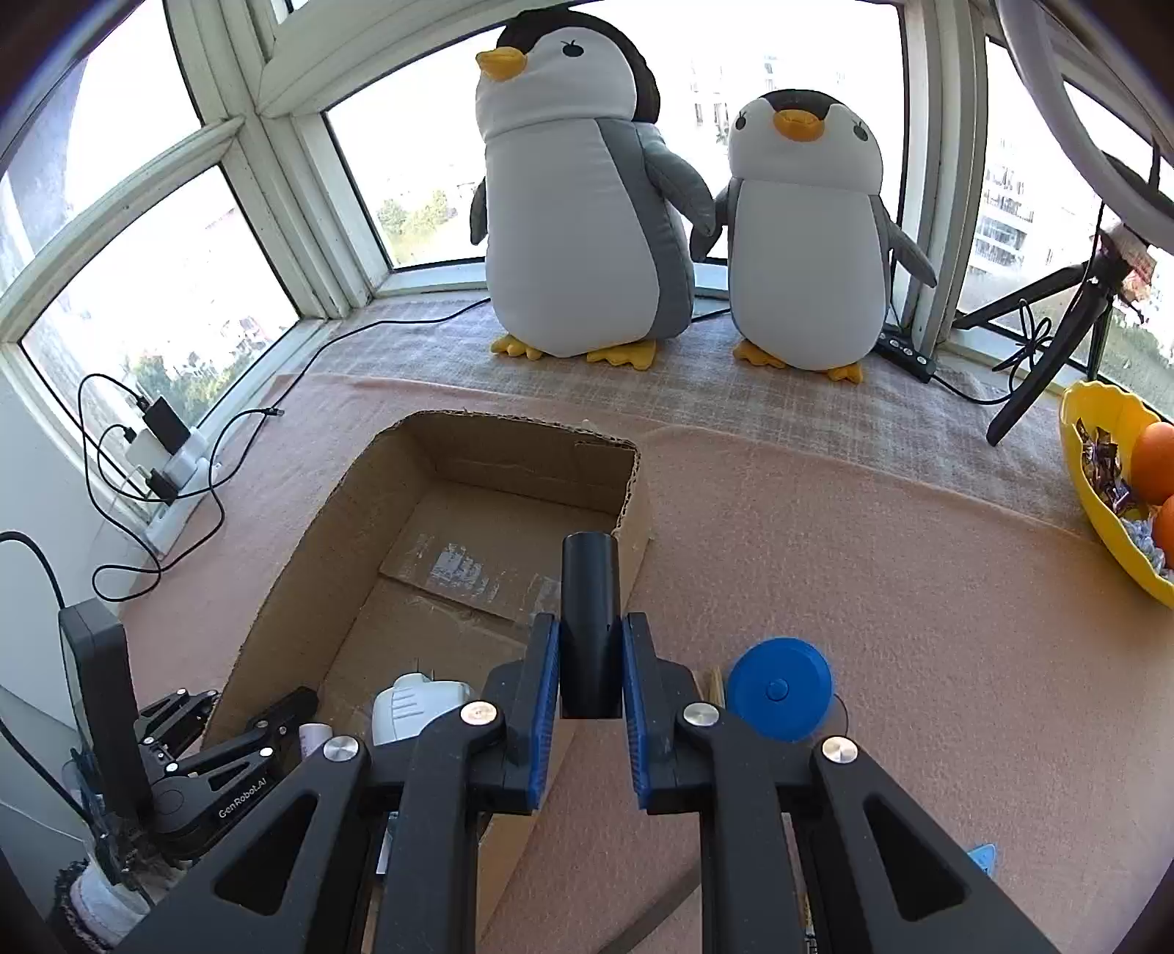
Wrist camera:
Q: teleop here, will the black tube fit between the pads at 3.8 centimeters open?
A) Yes B) No
A: A
Q: Quick one: depth of the black tube?
A) 7.1 centimeters B) 2.8 centimeters C) 11.5 centimeters D) 4.5 centimeters
A: C
